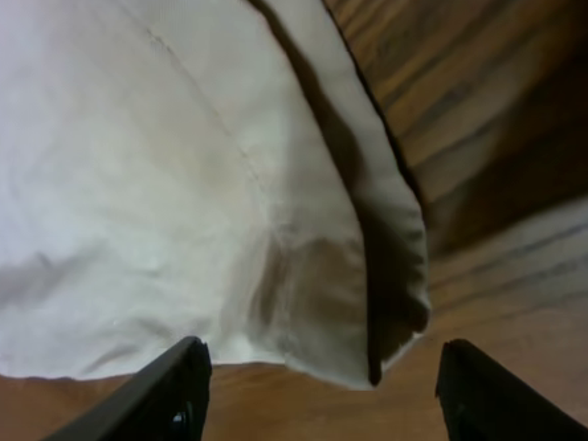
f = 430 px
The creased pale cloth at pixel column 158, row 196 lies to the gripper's left.
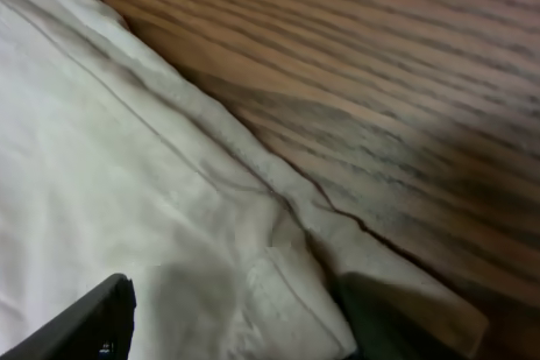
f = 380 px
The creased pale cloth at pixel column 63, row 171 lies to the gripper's left.
